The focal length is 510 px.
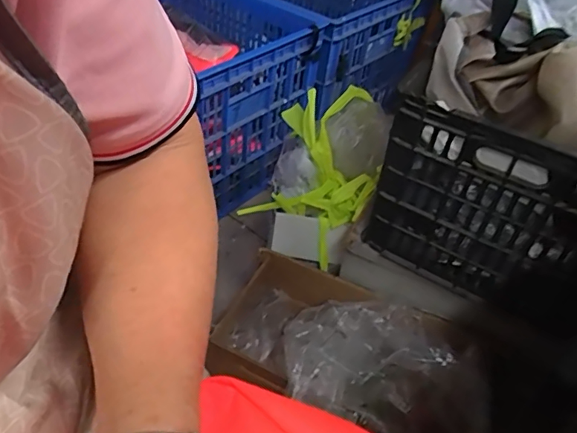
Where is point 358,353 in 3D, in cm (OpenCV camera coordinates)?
(11.1, 21.9, 81.4)

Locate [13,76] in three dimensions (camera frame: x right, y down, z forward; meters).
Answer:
(-0.089, -0.045, 0.162)

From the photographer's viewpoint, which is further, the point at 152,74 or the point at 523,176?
the point at 523,176

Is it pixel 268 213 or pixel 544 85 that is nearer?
pixel 544 85

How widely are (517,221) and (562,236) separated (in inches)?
2.16

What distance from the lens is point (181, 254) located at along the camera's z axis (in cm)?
26.0

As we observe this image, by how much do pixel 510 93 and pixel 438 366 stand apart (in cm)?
39.6

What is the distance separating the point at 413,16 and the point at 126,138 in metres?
1.554

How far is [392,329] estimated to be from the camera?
0.851 metres

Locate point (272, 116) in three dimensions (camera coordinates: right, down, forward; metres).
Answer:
(-0.044, -0.277, 1.402)

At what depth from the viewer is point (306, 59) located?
1370mm

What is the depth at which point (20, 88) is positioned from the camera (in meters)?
0.165

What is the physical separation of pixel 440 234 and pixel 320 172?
35.2 centimetres

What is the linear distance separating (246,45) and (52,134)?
4.761 ft

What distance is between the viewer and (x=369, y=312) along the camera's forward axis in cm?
87.7

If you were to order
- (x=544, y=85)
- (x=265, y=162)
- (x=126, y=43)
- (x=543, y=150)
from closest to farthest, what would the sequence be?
(x=126, y=43) → (x=543, y=150) → (x=544, y=85) → (x=265, y=162)

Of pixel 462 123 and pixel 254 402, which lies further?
pixel 462 123

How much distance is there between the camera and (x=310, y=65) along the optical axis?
141.0cm

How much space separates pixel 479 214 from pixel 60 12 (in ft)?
2.007

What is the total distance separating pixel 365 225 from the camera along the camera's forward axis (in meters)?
0.818

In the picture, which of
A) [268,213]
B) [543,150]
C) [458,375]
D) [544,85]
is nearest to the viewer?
[543,150]

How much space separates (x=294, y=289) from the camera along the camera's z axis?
3.180ft

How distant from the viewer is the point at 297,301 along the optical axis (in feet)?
3.217
